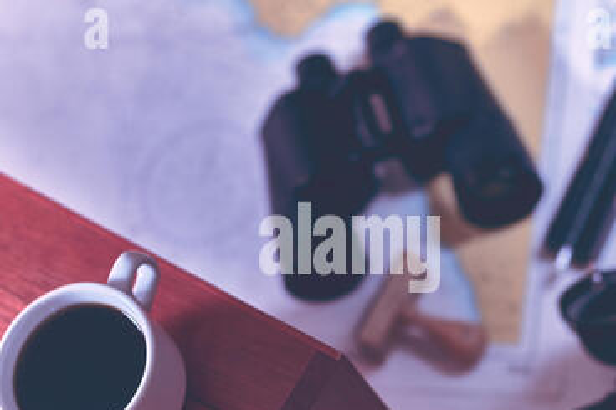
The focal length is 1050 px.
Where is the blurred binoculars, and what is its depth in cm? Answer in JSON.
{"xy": [392, 133], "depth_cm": 78.8}
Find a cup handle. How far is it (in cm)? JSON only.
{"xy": [133, 278], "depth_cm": 48.8}
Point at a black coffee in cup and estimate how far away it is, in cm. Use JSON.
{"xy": [79, 370], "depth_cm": 48.3}
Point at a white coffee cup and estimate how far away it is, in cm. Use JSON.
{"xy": [146, 395], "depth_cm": 46.0}
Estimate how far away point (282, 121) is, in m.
0.796
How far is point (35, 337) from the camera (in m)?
0.479
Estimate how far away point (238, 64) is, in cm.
91.6
